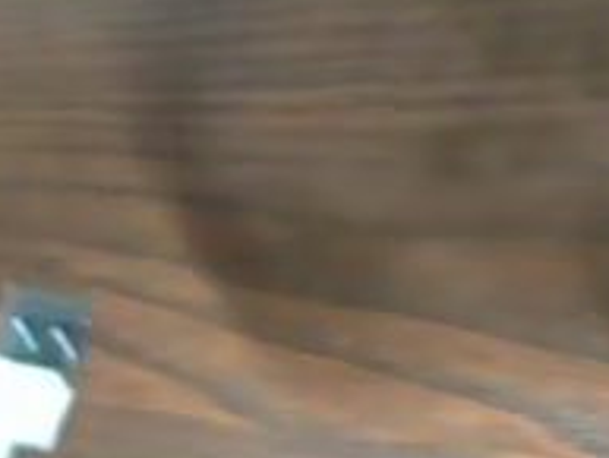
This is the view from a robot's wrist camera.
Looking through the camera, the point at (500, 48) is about 9.9 in away.
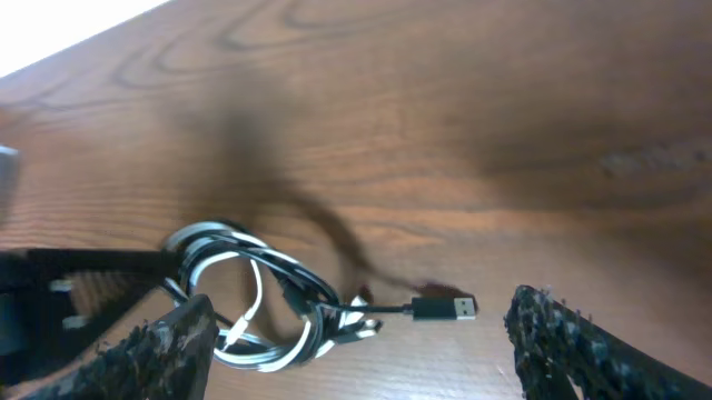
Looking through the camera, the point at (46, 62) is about 24.1 in away.
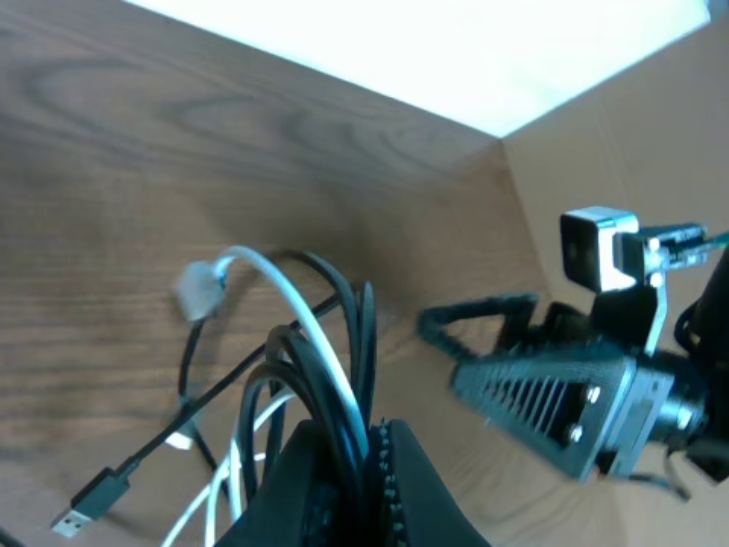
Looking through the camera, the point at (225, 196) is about 17.1 in away.
